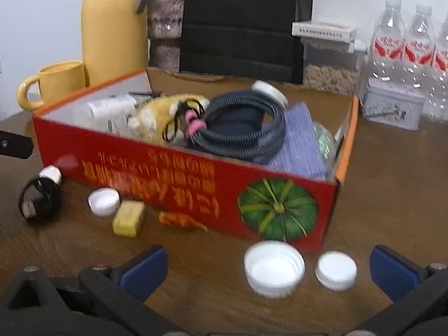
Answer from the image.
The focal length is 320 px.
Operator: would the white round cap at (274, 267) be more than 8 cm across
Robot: No.
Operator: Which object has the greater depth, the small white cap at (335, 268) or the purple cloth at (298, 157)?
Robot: purple cloth
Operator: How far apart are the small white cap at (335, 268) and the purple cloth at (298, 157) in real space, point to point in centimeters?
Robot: 10.4
